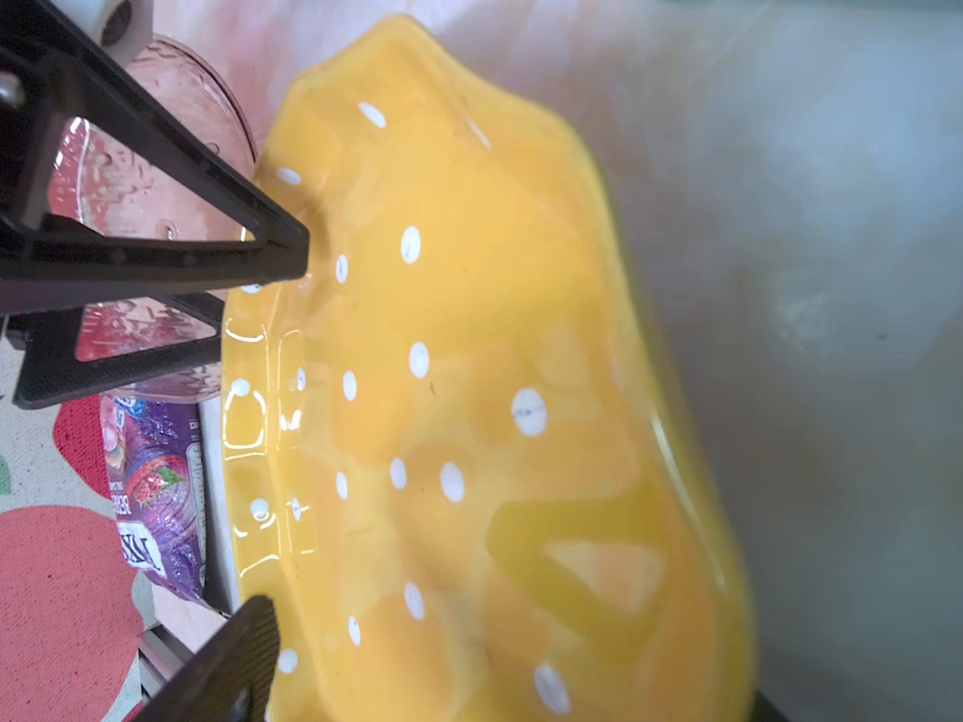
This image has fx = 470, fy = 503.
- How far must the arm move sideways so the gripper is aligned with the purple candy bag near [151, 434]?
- Close to 16.3 centimetres left.
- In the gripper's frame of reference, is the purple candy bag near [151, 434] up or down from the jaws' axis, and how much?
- You'd move 6.5 centimetres down.
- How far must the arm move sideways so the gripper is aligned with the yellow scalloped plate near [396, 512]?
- Close to 1.5 centimetres left.
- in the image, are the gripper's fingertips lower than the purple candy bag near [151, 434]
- Yep.
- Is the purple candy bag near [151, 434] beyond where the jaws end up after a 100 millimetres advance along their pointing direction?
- Yep
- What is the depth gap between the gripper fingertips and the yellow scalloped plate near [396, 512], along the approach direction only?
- 4.1 centimetres more.
